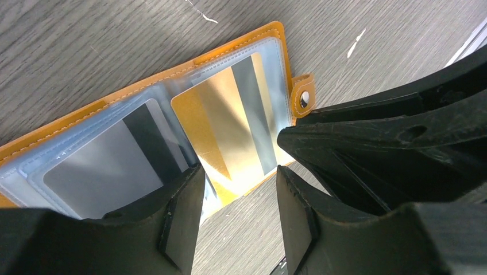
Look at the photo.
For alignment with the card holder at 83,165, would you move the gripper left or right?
left
